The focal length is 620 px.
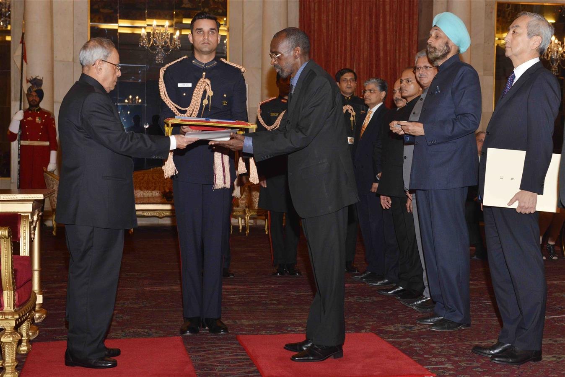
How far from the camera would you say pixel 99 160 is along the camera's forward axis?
302cm

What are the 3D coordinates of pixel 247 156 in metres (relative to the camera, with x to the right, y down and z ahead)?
(-0.19, -0.18, 3.48)

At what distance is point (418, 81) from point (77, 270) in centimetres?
274

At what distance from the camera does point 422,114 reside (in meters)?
3.94

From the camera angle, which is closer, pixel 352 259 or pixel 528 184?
pixel 528 184

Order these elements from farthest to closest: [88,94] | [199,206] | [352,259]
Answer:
[352,259], [199,206], [88,94]

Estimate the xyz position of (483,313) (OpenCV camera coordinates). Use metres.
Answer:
(1.41, 0.87, 4.33)

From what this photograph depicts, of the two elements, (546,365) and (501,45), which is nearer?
(546,365)

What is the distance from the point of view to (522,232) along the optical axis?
3.21 m

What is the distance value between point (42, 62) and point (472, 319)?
7.22 metres

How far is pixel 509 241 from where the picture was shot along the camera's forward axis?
324cm

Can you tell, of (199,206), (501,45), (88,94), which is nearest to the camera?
(88,94)

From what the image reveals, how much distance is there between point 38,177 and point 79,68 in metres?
1.90

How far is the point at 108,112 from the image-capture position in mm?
3018

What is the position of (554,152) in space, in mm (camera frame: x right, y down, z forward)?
(4508, -600, 10227)

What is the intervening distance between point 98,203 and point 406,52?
8020 millimetres

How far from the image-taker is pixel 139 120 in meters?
9.78

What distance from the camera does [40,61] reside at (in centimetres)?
887

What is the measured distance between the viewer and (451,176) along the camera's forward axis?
3764 mm

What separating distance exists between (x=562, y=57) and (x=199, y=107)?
8.33 m

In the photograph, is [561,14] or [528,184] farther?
[561,14]

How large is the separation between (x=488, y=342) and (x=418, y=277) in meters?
1.18

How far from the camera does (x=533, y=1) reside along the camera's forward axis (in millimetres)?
10133
